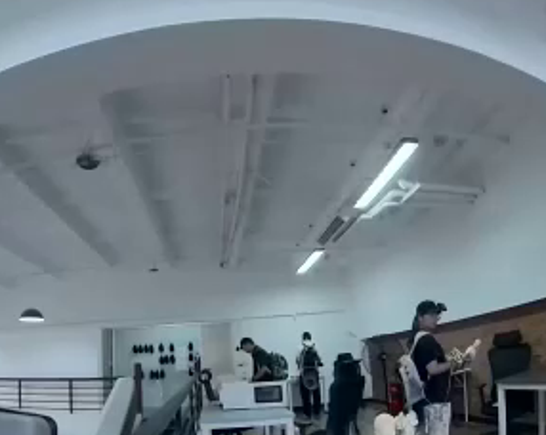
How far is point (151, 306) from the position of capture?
16.758 ft

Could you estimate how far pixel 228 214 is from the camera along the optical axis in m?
4.475

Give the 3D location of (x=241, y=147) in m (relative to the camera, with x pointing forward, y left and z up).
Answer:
(3.121, 0.306, 0.732)

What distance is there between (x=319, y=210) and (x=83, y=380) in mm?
5282

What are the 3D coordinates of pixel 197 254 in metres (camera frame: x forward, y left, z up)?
(5.720, 1.500, -0.722)

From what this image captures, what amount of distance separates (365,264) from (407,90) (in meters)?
3.910

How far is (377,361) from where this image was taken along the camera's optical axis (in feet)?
17.919

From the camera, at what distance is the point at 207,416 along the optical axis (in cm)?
201.1

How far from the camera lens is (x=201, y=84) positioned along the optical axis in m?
2.573

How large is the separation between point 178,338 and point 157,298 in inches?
36.53

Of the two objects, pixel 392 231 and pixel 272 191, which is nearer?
pixel 272 191

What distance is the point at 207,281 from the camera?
18.729ft

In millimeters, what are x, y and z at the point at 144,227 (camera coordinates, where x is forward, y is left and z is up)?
(4689, 2185, -106)

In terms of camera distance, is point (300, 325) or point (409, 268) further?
point (300, 325)

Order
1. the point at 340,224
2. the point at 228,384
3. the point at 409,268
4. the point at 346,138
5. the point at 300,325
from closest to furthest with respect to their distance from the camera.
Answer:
the point at 228,384, the point at 346,138, the point at 340,224, the point at 409,268, the point at 300,325

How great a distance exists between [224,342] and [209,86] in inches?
172.75

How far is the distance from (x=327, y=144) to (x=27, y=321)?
6.070 meters

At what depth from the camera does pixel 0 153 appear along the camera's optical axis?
2.349 m

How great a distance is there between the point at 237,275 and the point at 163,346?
213.7 centimetres

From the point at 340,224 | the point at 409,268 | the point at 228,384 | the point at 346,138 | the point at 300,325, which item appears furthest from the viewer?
the point at 300,325

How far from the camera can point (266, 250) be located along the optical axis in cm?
608.1

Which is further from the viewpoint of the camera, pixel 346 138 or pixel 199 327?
pixel 199 327

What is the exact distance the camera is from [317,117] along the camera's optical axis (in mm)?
3105
